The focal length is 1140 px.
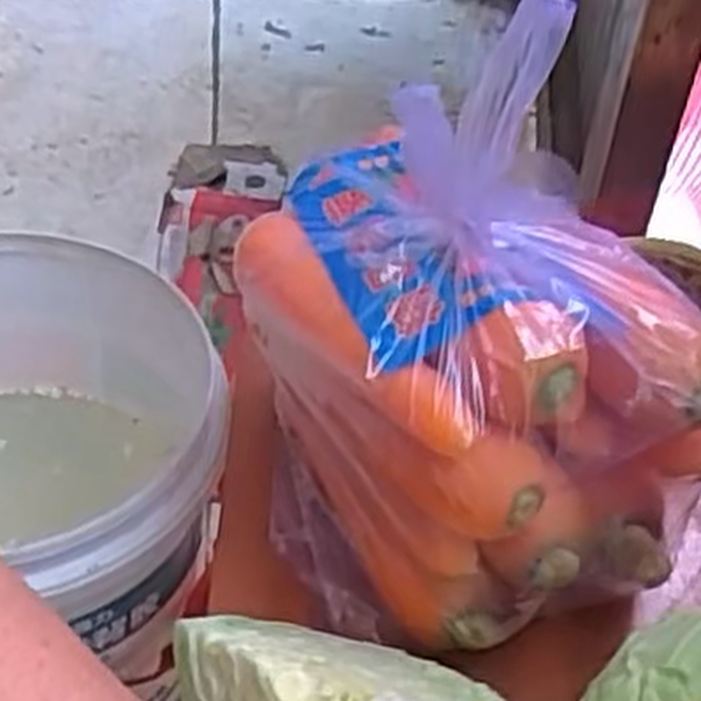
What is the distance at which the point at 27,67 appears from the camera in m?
1.286

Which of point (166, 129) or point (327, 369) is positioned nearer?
point (327, 369)

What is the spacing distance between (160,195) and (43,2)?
15.95 inches

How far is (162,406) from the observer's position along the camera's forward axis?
744 millimetres

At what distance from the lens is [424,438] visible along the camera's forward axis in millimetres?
405

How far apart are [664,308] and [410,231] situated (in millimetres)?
100

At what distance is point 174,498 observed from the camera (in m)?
0.583

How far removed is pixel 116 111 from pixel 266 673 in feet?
3.121

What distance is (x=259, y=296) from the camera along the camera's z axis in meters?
0.476

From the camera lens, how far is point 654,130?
774 mm

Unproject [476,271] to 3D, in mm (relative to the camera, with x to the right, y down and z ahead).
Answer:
(46, -29, 426)

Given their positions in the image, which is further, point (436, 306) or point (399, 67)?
point (399, 67)

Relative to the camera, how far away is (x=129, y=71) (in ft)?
4.295

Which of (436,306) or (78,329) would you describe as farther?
(78,329)

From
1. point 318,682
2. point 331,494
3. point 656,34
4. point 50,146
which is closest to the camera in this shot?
point 318,682

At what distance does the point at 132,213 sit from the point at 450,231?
717mm

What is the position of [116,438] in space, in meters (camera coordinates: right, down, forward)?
(-0.155, 0.058, 0.752)

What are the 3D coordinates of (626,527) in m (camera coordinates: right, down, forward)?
(0.115, 0.074, 0.482)

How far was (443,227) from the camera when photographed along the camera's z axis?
43.8 centimetres

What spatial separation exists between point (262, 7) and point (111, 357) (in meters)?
0.802

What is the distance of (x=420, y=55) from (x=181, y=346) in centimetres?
73.9

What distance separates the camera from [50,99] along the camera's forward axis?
4.100 ft

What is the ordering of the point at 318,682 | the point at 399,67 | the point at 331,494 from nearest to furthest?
the point at 318,682 → the point at 331,494 → the point at 399,67
